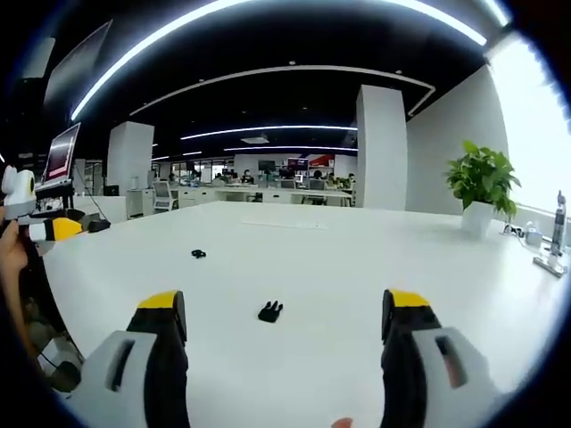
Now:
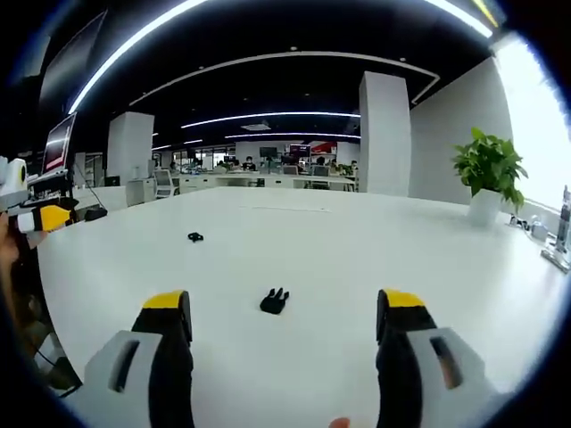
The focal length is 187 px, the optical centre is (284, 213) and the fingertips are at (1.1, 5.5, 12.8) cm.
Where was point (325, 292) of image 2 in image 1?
[316, 304]
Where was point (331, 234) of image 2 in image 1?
[325, 251]
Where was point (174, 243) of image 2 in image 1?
[178, 259]
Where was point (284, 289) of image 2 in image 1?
[279, 302]
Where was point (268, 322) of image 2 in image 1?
[264, 330]
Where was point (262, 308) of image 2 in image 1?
[260, 317]
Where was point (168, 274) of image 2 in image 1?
[169, 284]
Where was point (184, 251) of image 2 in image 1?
[186, 265]
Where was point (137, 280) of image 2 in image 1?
[140, 290]
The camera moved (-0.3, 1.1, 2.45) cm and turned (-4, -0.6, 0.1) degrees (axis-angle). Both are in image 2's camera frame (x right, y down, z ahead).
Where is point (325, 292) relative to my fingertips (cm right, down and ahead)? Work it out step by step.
Same point in image 1: (316, 304)
Lens distortion: small
Without the rotation = (316, 304) rotated by (4, 0.6, -0.1) degrees = (317, 288)
Parallax in x = 317 − 325 = -8 px, too small to triangulate
Depth by eye ≈ 18.5 cm
Right of the camera ≈ 4.3 cm
Down from the camera ≈ 8.5 cm
Offset = (right, down, depth) − fingertips = (4.3, 8.5, 18.5) − (1.1, 5.5, 12.8) = (3.2, 3.0, 5.7) cm
If I closed now, would that point be between the fingertips? no
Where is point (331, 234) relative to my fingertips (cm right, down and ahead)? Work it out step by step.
Same point in image 1: (325, 251)
Lens distortion: small
Without the rotation = (325, 251) rotated by (4, 0.6, -0.1) degrees = (327, 238)
Parallax in x = 327 − 331 = -4 px, too small to triangulate
Depth by eye ≈ 35.6 cm
Right of the camera ≈ 9.1 cm
Down from the camera ≈ 4.3 cm
Offset = (right, down, depth) − fingertips = (9.1, 4.3, 35.6) − (1.1, 5.5, 12.8) = (8.0, -1.2, 22.8) cm
If I closed now, would that point be between the fingertips? no
